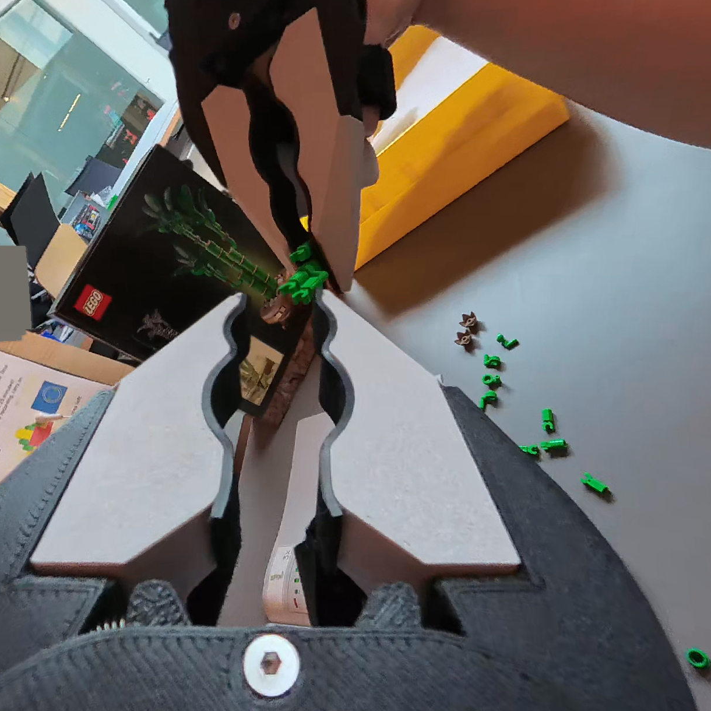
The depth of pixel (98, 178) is 303 centimeters.
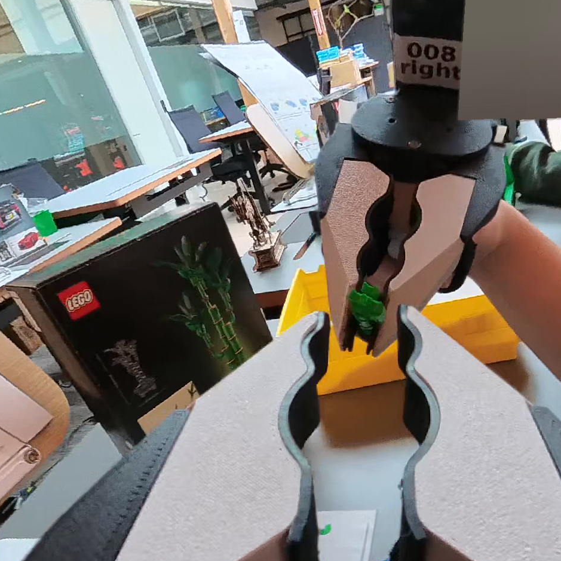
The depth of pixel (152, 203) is 281 centimeters.
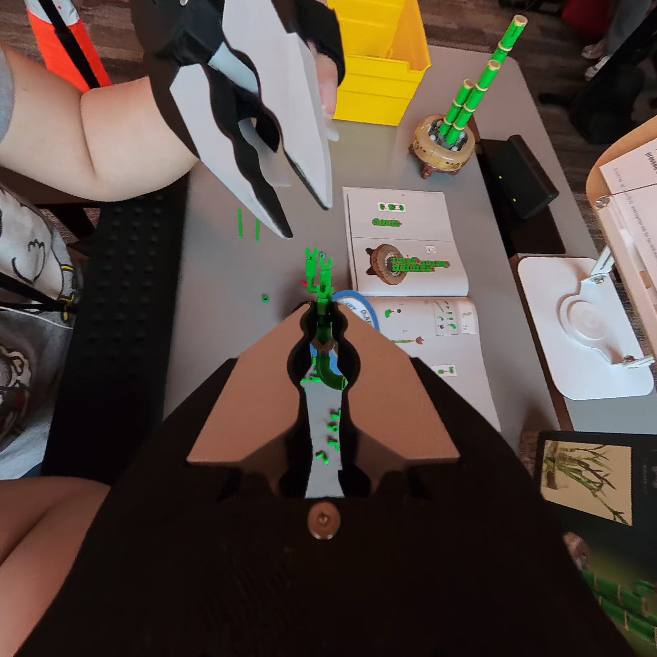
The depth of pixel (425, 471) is 6 centimeters.
